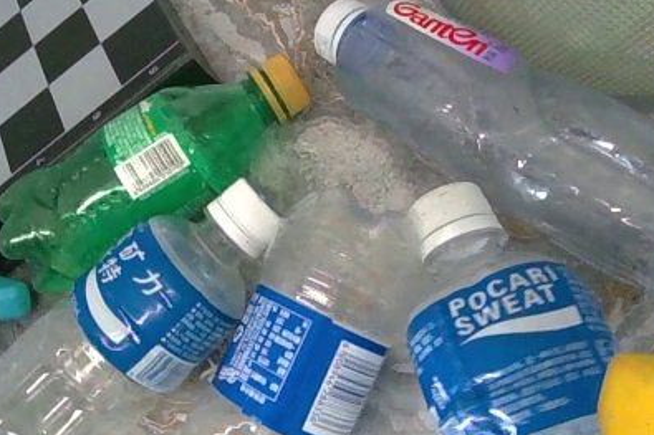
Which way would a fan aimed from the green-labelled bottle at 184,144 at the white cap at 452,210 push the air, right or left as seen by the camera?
right
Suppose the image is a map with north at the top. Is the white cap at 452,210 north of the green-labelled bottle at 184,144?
no
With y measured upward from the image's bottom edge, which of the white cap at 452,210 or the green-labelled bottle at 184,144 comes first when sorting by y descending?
the green-labelled bottle
